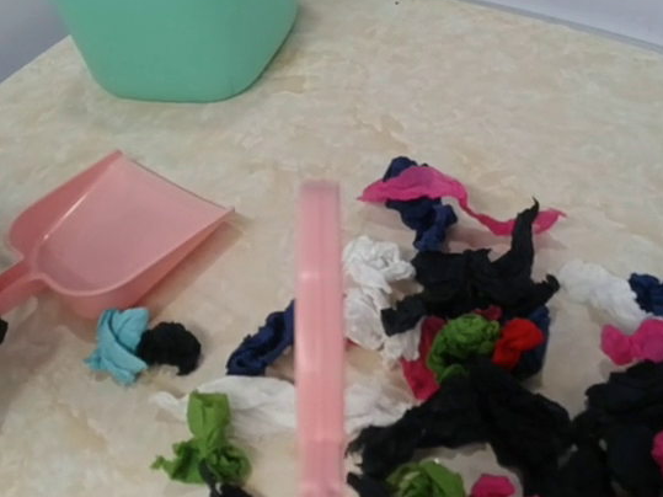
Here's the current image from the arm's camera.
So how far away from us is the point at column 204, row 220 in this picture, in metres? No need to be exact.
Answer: ~0.44 metres
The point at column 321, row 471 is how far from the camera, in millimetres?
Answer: ~118 millimetres
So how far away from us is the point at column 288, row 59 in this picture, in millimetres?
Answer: ~572 millimetres
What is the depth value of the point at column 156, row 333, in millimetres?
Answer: ~363 millimetres
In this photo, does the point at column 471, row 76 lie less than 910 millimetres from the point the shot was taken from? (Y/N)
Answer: Y
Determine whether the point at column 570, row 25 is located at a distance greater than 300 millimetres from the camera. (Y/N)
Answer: Y
